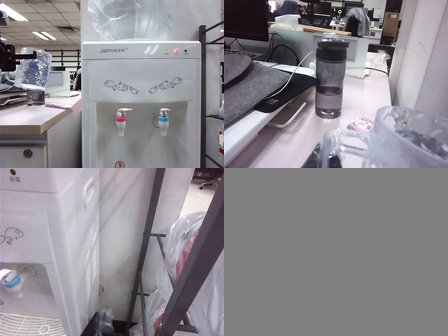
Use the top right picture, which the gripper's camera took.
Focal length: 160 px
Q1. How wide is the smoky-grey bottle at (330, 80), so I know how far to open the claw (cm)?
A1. Approx. 6.4 cm

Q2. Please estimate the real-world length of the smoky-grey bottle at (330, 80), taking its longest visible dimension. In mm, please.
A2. Approx. 193 mm

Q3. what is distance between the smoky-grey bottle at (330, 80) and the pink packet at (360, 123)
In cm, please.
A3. Approx. 12.8 cm

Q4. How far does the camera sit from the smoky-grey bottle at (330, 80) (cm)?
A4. Approx. 36.2 cm

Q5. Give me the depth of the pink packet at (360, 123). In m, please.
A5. Approx. 0.380 m

